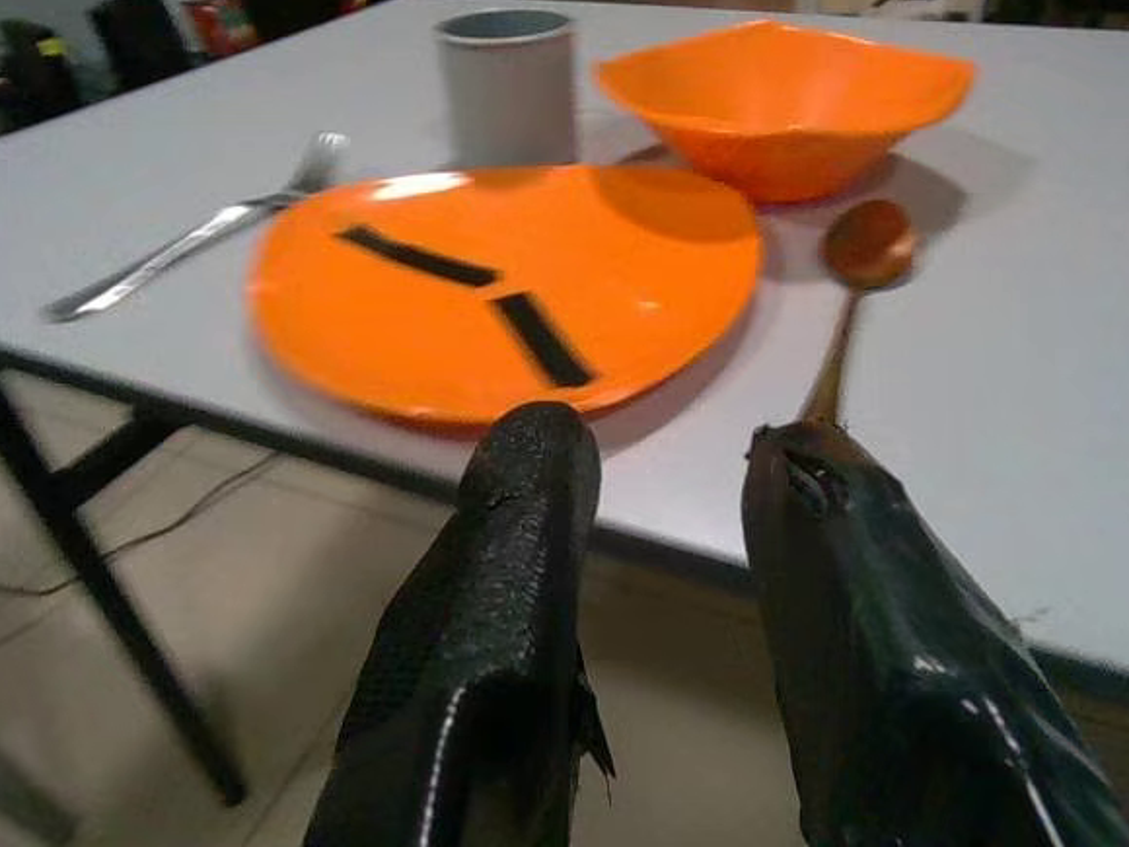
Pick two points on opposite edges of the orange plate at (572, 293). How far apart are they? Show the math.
Actual span ≈ 21.9 cm
Edges: (251, 312), (760, 282)
Span in the image = √((760 - 251)² + (312 - 282)²) = 510 px
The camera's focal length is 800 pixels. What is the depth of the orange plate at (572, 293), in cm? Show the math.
Distance = focal length · actual span / span in the image = 800 · 21.9 / 510 = 34.4 cm
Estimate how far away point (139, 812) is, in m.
0.828
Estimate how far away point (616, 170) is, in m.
0.443
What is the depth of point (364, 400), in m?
0.291
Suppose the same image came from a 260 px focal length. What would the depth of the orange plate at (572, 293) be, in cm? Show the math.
Distance = focal length · actual span / span in the image = 260 · 21.9 / 510 = 11.2 cm
